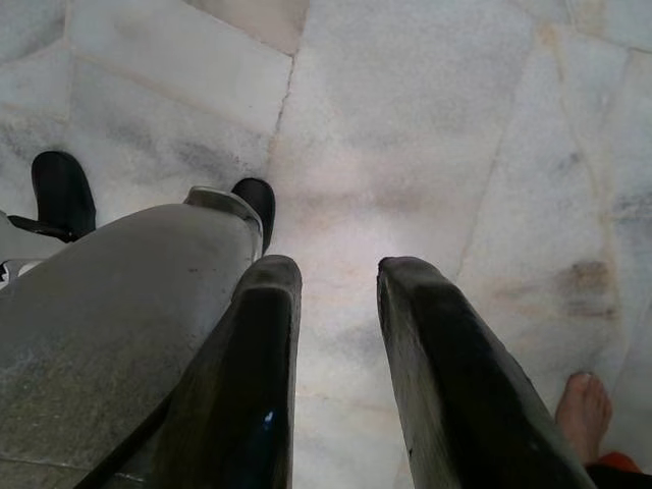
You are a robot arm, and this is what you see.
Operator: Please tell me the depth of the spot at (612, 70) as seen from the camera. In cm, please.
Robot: 60.3 centimetres
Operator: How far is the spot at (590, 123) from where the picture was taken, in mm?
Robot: 615 millimetres
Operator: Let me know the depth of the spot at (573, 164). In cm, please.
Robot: 62.4 centimetres
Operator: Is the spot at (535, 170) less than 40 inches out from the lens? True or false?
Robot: True
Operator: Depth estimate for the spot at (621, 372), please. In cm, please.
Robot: 68.9 centimetres
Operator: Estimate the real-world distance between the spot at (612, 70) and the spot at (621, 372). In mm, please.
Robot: 489 millimetres
